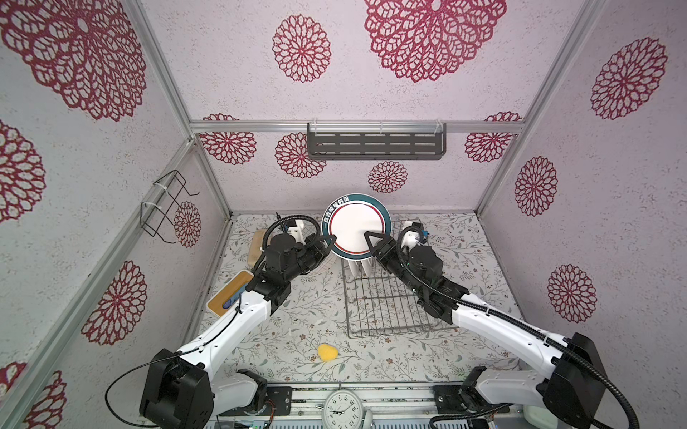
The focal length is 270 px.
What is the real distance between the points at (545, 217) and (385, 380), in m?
0.75
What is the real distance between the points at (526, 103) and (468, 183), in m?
0.35
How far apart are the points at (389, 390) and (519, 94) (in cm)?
103.2
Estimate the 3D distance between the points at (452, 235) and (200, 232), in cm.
104.3
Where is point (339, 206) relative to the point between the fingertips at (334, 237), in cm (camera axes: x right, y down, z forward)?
1.4, -9.1, 1.3
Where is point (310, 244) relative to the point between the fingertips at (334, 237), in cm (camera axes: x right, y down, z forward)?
-5.9, 1.9, -8.7
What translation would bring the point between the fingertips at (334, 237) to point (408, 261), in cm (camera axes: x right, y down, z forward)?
16.7, 5.4, -19.1
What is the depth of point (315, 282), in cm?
100.8
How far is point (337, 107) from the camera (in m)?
0.91
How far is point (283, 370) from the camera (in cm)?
81.5
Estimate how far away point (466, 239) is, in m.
1.15
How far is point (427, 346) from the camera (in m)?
0.86
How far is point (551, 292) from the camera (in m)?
0.87
